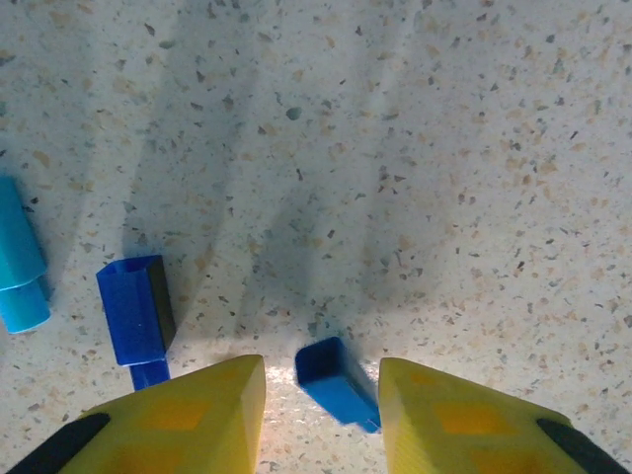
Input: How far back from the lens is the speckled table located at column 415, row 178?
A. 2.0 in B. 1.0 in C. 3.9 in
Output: C.
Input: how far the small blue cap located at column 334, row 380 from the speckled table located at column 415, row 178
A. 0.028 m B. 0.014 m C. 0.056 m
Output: C.
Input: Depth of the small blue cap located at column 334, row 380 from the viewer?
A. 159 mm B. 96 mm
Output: B.
